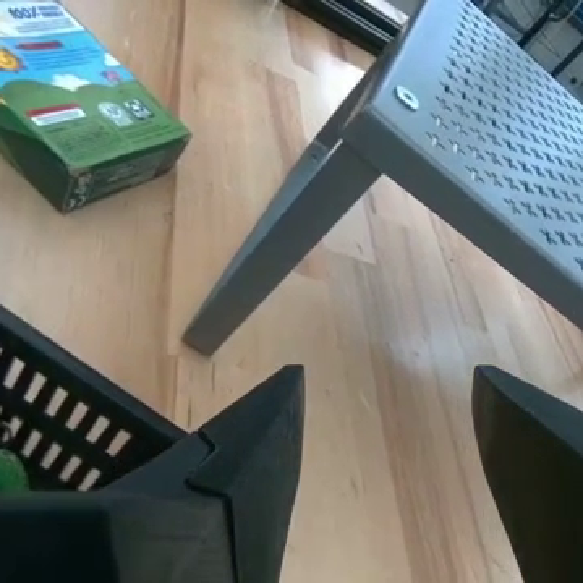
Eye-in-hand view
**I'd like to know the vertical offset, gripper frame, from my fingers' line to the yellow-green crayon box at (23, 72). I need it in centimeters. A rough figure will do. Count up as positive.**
7

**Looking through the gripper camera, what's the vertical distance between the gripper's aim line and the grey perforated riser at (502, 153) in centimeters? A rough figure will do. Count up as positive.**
4

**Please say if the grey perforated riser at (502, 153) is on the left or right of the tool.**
right

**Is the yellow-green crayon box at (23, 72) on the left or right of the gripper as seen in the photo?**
left

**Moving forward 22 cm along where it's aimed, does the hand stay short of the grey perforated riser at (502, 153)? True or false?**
False

